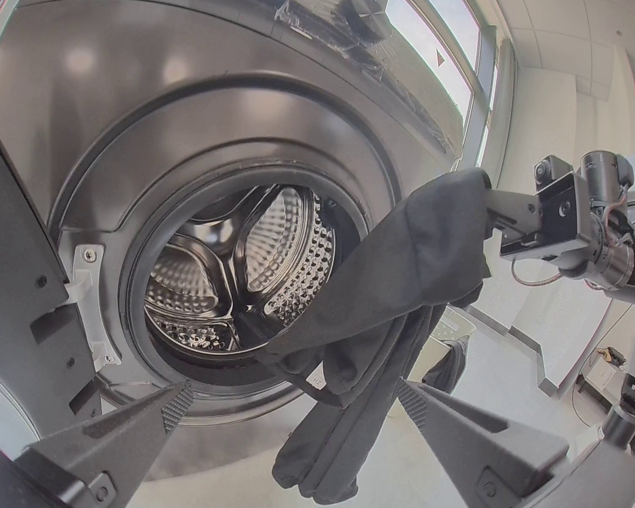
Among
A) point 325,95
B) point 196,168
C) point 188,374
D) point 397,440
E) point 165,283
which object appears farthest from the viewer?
point 397,440

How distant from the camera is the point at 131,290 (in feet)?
0.47

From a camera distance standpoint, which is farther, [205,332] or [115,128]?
[205,332]

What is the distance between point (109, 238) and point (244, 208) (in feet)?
1.17

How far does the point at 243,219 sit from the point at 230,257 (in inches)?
3.66

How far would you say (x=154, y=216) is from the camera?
13.8cm

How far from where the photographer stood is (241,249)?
497 millimetres

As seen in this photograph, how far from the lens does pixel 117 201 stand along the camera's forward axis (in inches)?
4.77

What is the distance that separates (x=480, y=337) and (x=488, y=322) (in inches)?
18.96

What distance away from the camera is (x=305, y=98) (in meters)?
0.18

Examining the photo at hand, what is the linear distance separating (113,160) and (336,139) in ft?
0.65

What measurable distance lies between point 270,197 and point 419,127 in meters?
0.35

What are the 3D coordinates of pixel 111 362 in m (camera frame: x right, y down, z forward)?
(-0.207, 0.108, 0.148)

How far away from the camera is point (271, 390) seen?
32.7 centimetres

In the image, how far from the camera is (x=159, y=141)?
0.13 meters

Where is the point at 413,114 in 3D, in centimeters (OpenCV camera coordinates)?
(12.2, -17.5, 24.4)

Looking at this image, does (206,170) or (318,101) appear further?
(318,101)

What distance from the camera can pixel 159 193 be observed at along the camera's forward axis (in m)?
0.14

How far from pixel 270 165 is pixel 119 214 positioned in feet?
0.42

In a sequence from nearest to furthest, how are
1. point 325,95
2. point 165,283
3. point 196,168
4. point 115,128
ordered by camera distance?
point 115,128, point 196,168, point 325,95, point 165,283

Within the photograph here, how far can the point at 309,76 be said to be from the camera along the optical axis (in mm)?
161

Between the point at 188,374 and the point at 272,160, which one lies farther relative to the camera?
the point at 188,374

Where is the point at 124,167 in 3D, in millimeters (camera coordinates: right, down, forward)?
(-134, -65, 117)
